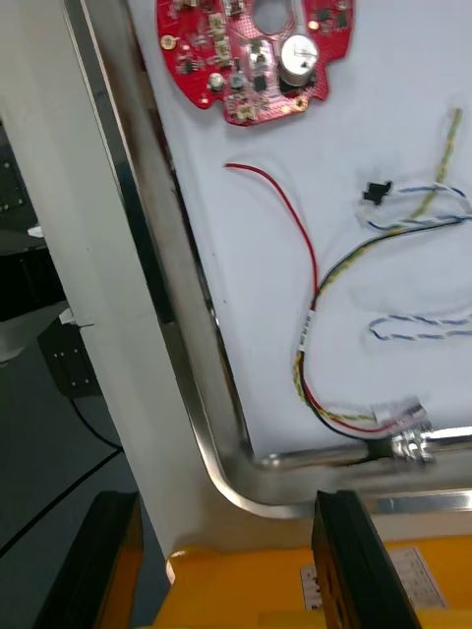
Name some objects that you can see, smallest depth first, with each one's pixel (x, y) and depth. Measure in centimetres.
white paper sheet: [390, 101]; 18.1 cm
red circuit board: [213, 50]; 18.1 cm
blue white twisted wire: [424, 221]; 19.1 cm
blue white twisted wire: [445, 329]; 20.2 cm
metal tray: [439, 478]; 20.3 cm
wire harness: [367, 425]; 22.5 cm

